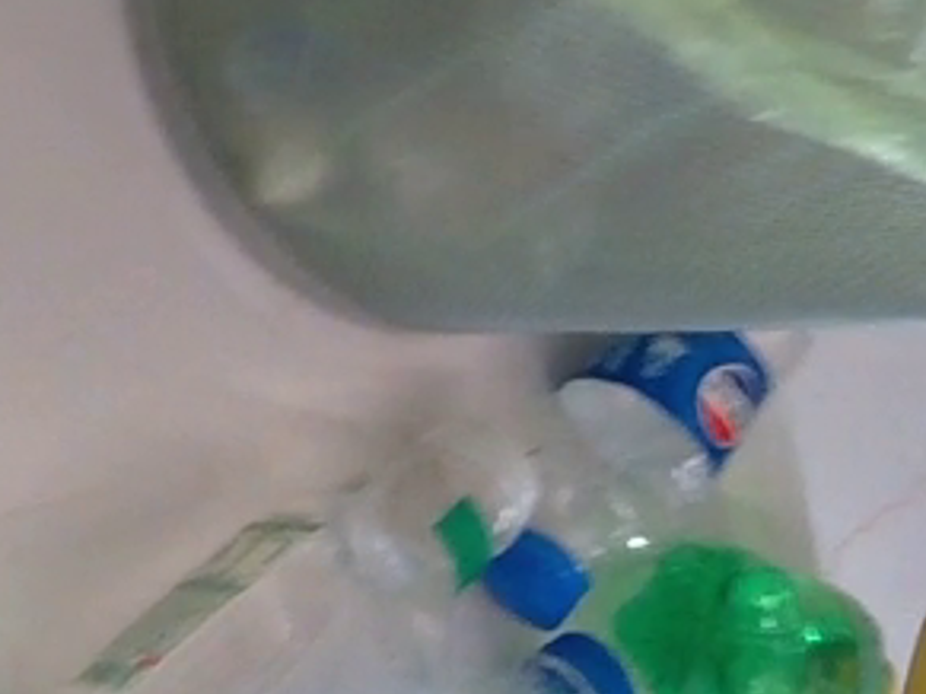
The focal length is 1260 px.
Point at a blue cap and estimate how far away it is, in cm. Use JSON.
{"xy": [539, 577], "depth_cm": 38.0}
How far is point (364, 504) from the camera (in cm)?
33.3
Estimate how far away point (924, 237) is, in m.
0.22
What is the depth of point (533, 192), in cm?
27.0
